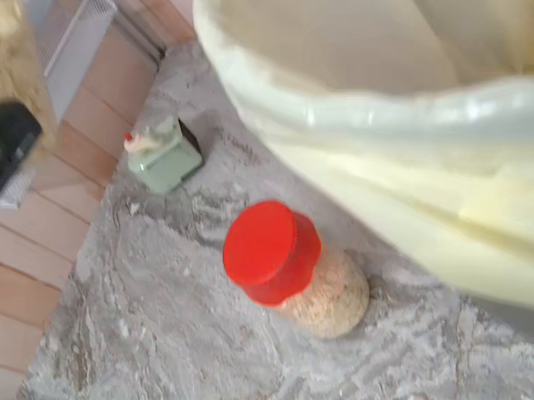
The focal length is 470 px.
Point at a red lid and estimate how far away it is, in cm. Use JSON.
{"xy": [273, 246], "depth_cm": 32.8}
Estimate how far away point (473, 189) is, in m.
0.128
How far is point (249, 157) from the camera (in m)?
0.589
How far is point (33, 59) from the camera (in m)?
0.168
